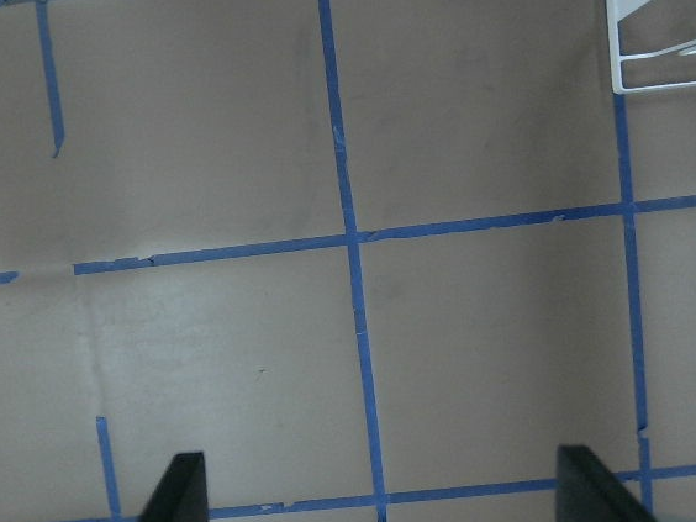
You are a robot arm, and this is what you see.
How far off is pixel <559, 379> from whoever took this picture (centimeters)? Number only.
51.1
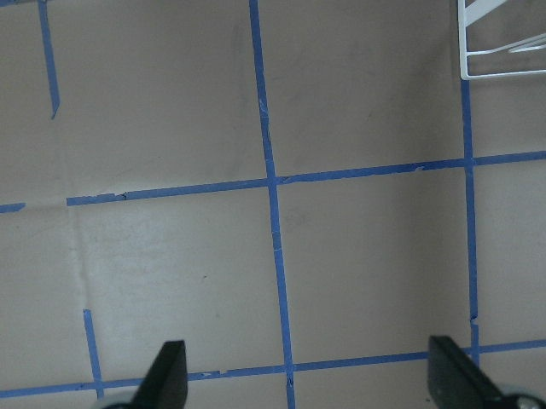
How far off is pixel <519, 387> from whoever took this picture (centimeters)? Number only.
51.0
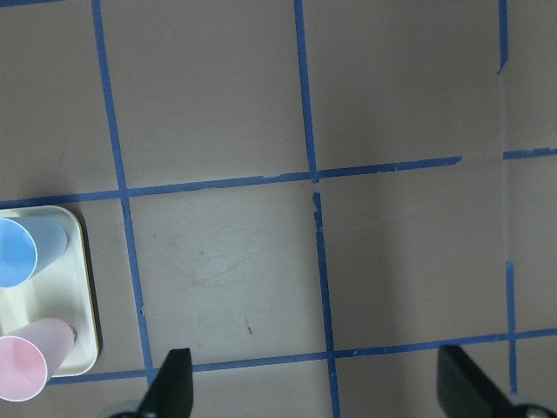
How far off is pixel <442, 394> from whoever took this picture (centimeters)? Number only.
14.1
